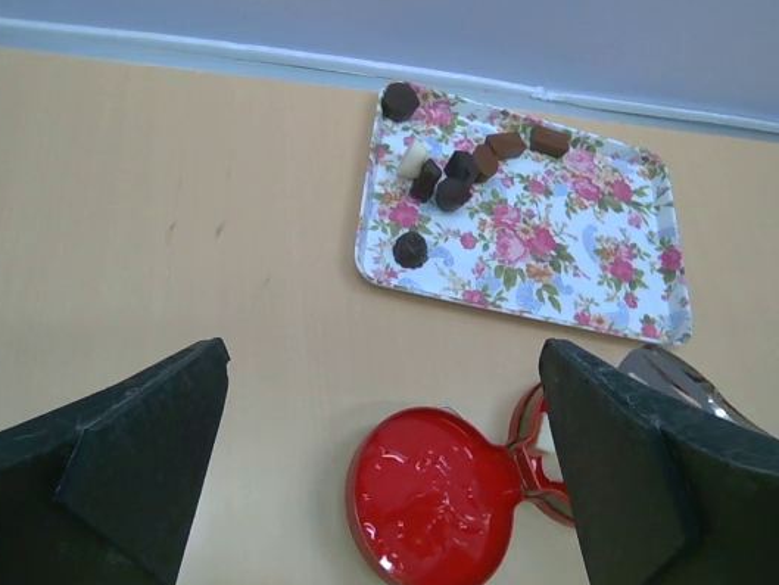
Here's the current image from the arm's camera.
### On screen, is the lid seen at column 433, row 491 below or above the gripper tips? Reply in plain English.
The lid seen at column 433, row 491 appears below the gripper tips in the photo.

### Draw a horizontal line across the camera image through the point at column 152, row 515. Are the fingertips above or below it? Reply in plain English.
The fingertips appear above the point at column 152, row 515 in the camera image.

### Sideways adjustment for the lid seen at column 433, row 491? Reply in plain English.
Roughly 23mm to the right.

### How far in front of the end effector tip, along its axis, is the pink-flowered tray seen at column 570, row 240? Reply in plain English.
268mm in the pointing direction.

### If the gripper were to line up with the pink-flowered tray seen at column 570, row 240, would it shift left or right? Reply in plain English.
The pink-flowered tray seen at column 570, row 240? right.

